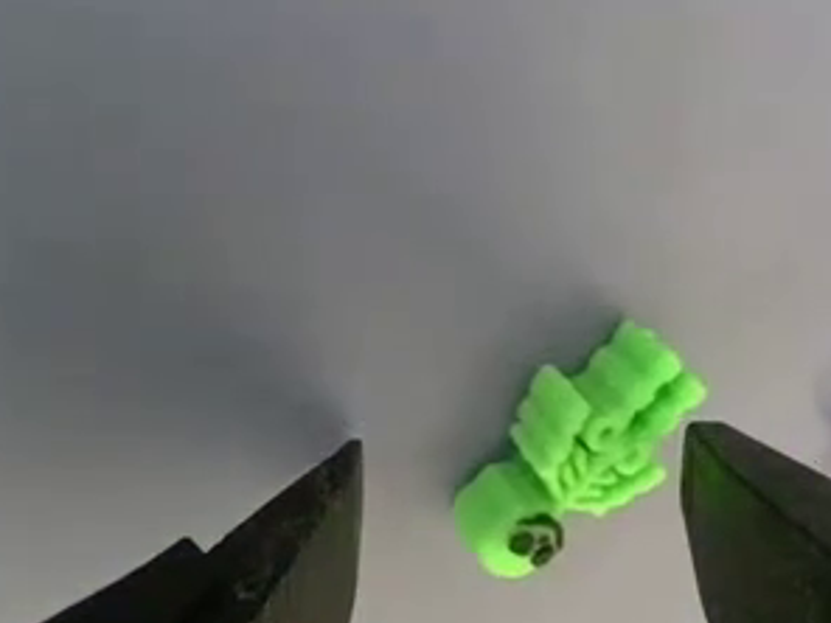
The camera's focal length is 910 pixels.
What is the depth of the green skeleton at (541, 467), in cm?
11.5
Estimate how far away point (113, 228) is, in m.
0.088
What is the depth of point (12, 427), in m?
0.094
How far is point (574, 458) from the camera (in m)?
0.111
